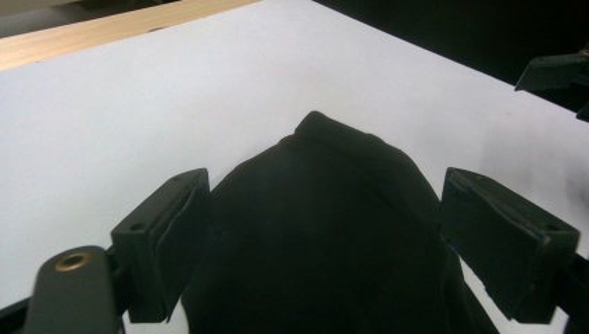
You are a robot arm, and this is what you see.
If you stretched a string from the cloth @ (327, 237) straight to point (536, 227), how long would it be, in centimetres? 14.7
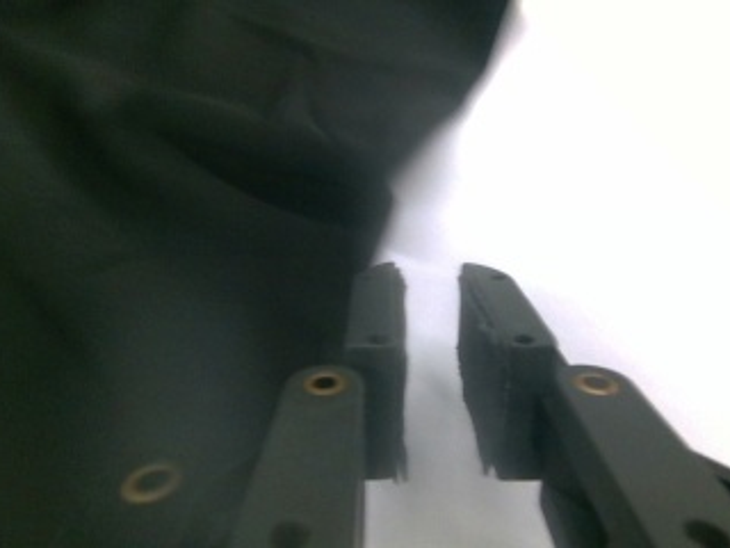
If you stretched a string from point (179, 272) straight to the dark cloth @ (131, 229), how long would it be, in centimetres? 2.3
